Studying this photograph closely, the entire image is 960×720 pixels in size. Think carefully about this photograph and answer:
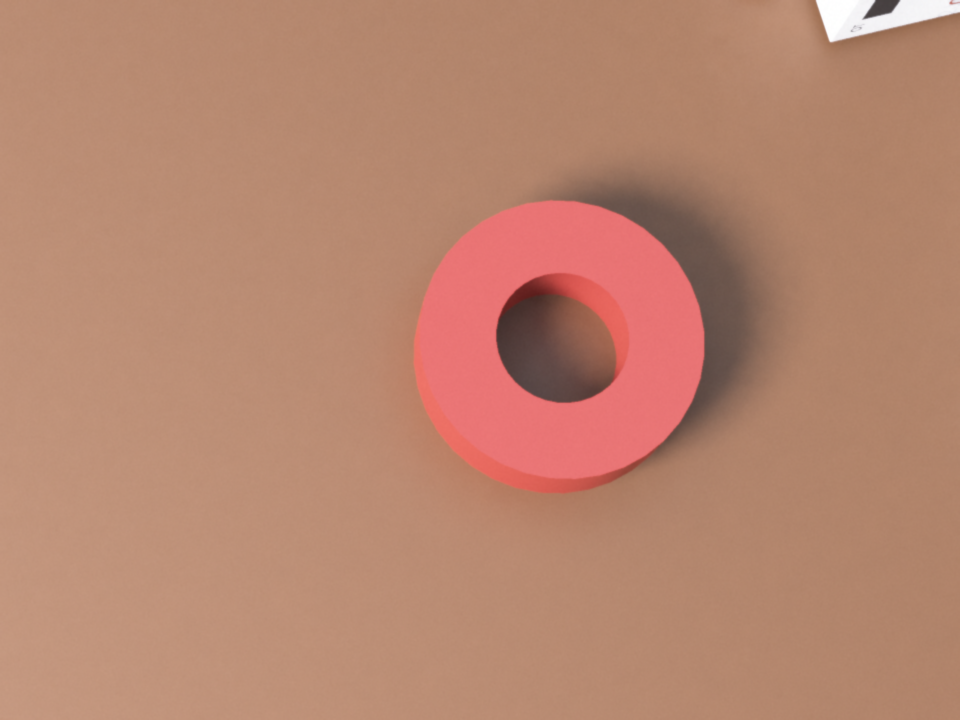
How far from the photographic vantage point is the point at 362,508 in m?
0.506

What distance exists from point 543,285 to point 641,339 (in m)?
0.029

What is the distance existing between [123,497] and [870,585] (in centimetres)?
18.2

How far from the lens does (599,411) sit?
1.634ft

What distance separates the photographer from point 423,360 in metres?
0.497

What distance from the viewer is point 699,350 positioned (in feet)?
1.654

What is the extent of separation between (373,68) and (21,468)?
0.133 metres

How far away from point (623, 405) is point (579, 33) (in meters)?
0.104

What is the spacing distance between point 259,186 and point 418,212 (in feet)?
0.131

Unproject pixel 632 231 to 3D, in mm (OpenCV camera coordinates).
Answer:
(37, -31, 510)

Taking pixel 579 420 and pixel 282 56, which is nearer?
pixel 579 420

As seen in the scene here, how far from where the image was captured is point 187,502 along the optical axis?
50.2 cm

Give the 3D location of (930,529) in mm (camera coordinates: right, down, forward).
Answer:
(111, 42, 519)

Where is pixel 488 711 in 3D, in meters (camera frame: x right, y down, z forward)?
(0.002, 0.083, 0.497)

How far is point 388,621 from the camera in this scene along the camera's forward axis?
1.641 ft

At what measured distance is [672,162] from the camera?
1.756 feet

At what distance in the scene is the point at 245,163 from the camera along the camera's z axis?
0.524 metres

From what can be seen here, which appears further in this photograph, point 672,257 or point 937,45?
point 937,45

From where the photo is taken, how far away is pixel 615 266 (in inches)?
19.96
